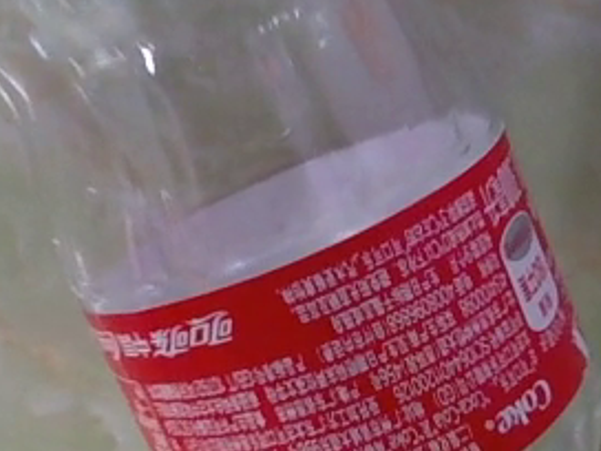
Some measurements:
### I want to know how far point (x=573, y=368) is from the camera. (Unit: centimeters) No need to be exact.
Looks like 11 cm.

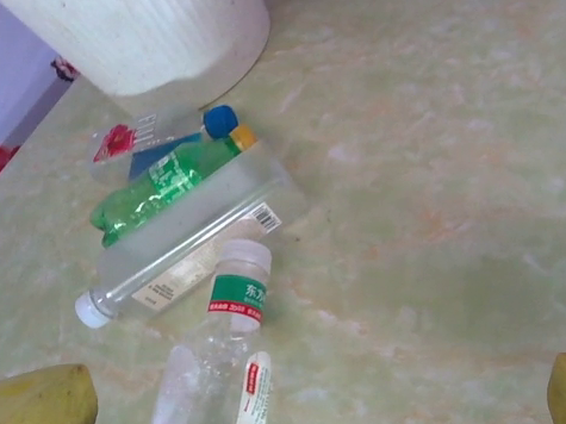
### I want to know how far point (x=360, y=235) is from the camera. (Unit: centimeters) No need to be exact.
Looks like 36 cm.

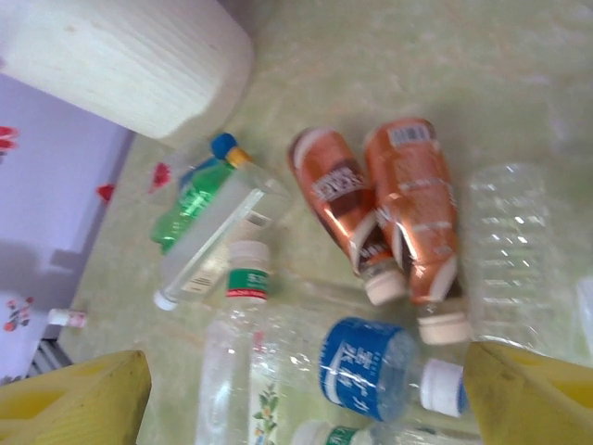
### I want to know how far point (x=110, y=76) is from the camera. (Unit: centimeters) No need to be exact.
Looks like 41 cm.

